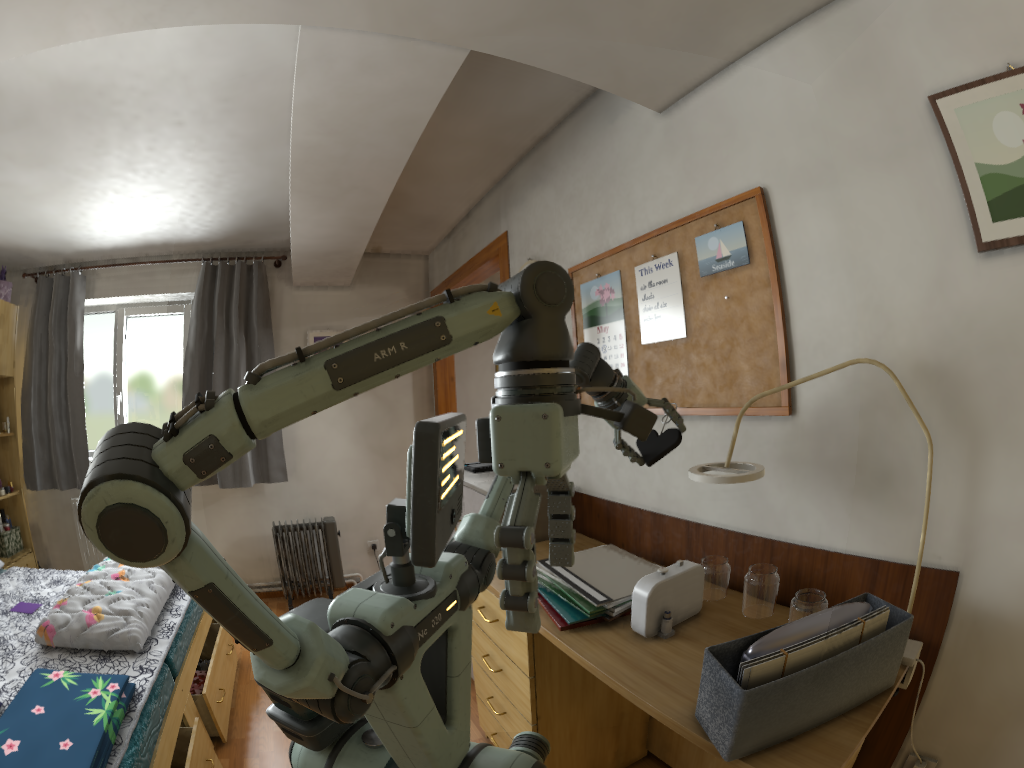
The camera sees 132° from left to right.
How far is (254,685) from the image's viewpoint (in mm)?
1575

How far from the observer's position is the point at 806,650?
17.61 inches

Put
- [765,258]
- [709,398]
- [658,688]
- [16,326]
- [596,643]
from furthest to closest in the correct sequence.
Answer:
[16,326] → [709,398] → [765,258] → [596,643] → [658,688]

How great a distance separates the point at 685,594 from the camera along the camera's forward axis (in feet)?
2.826

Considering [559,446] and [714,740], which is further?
[714,740]

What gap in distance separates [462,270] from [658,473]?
5.967 ft

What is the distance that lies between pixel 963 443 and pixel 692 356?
0.726 m

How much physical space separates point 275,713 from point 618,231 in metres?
1.595

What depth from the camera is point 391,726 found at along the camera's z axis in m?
0.525

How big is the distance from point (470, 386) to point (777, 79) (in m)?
2.919

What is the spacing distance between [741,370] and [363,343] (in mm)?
951

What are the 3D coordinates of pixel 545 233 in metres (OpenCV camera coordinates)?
(0.139, -0.626, 1.767)

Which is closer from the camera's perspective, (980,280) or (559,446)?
(559,446)

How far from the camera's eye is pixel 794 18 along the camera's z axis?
0.643 metres

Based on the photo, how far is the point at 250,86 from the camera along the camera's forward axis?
1102mm

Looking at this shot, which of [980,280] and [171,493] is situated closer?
[171,493]

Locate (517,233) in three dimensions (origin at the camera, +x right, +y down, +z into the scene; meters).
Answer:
(0.026, -0.702, 1.986)

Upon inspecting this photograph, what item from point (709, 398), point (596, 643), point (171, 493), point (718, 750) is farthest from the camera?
point (709, 398)

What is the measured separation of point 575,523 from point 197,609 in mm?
1797

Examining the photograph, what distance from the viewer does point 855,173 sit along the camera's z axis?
2.130 feet

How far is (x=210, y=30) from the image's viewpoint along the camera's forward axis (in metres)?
0.785

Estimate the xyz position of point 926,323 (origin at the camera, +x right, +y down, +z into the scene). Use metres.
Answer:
(0.770, -0.112, 0.562)

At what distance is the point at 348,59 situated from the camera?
32.90 inches
